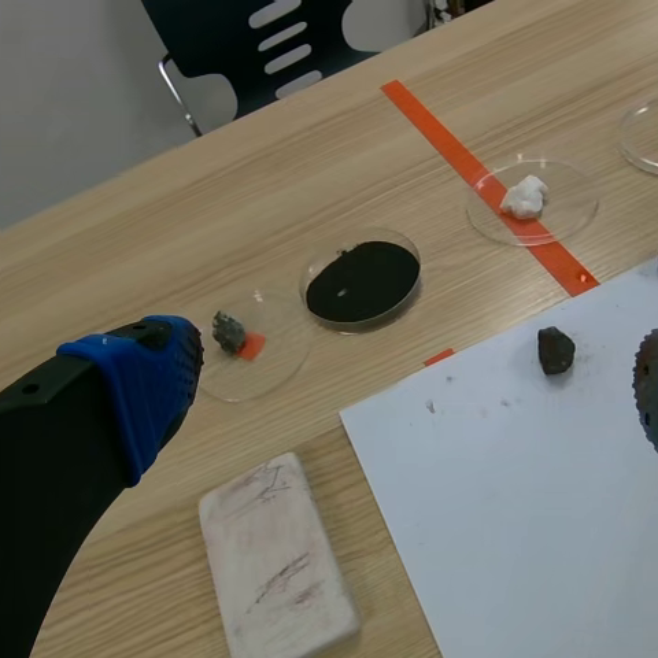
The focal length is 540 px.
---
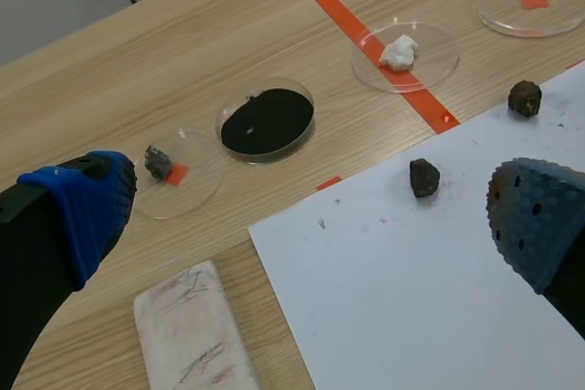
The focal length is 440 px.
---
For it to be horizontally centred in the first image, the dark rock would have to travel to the right.
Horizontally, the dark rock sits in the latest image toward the left.
